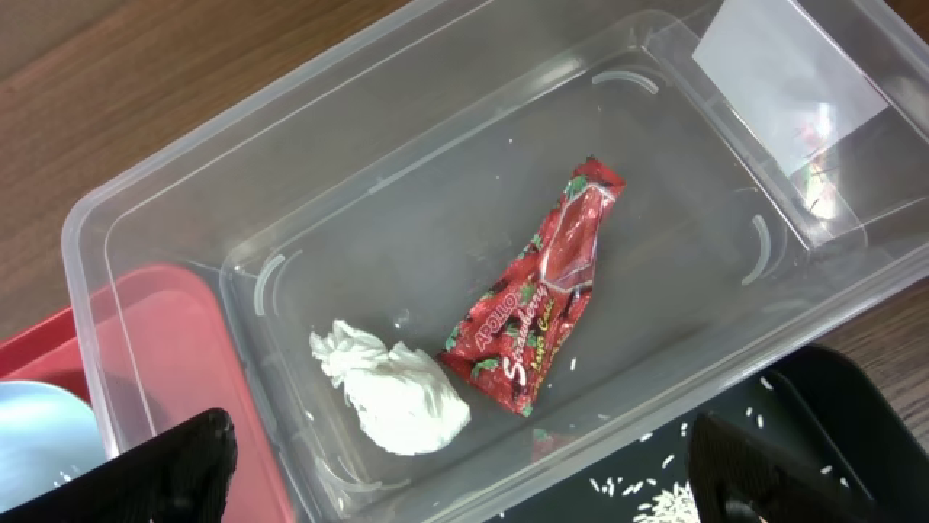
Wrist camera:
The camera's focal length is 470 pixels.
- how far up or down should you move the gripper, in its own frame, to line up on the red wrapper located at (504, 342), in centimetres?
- down 6.8 centimetres
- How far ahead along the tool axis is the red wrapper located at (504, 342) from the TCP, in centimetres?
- 13.1 centimetres
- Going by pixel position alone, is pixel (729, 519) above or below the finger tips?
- below
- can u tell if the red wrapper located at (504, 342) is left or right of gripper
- right
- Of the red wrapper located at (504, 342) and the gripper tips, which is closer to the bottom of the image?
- the gripper tips
